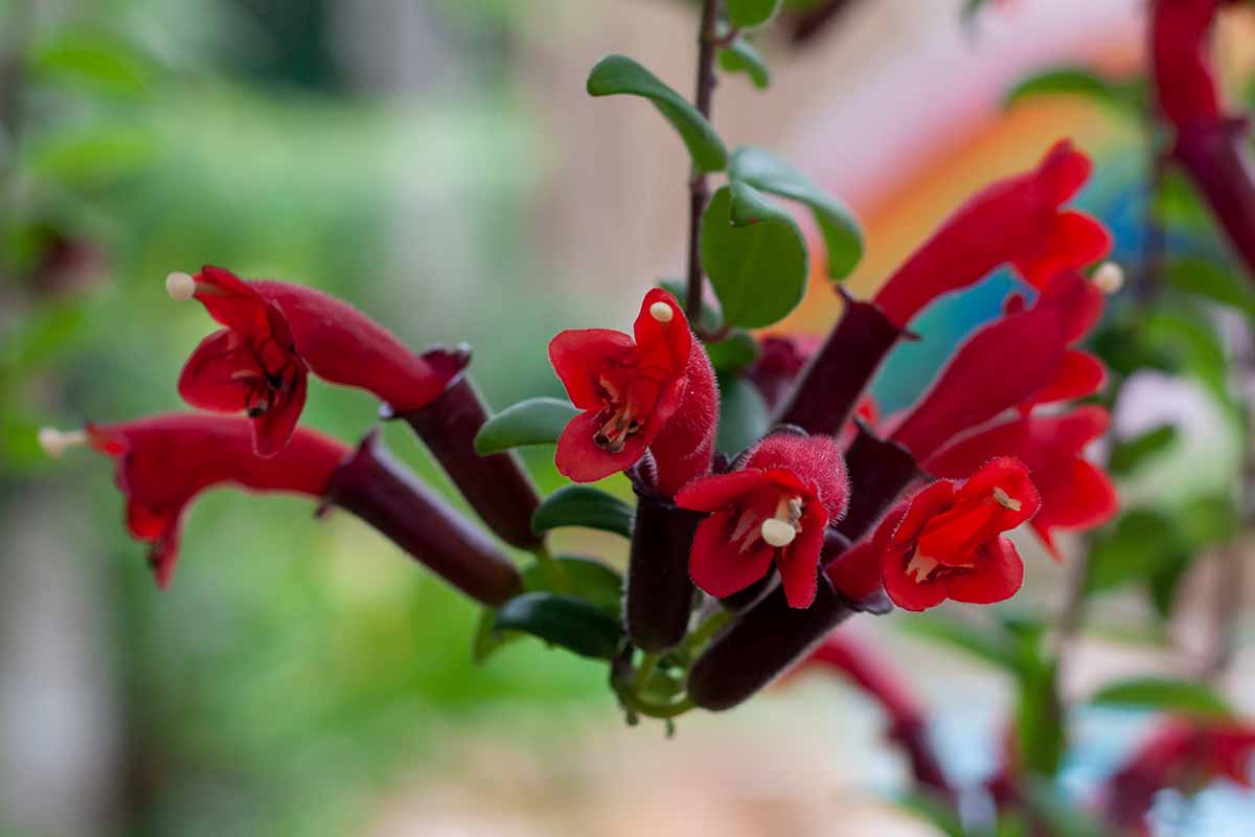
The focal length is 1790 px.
[request] The red flower petal at 724,559 or the green leaf at 1163,697: which one is nearer the camera?
[reply] the red flower petal
[request] The waxy leaf at 752,256 is how far from the camera, in cm?
[reply] 16.9 cm
[request] distance camera the dark maroon tube at 471,468
(Unit: cm)
[reply] 17.9 cm
[request] how far away is the lipstick vine flower at 196,467 from the camera in this shot
(Unit: cm)
[reply] 18.7 cm
[request] I'm checking: the spot at 367,368 further than 9 cm from the camera? (yes/no)
[reply] yes
[request] What's the length of the vector from the dark maroon tube at 471,468 to the lipstick vine flower at 196,467, in cm?
[reply] 3.0 cm
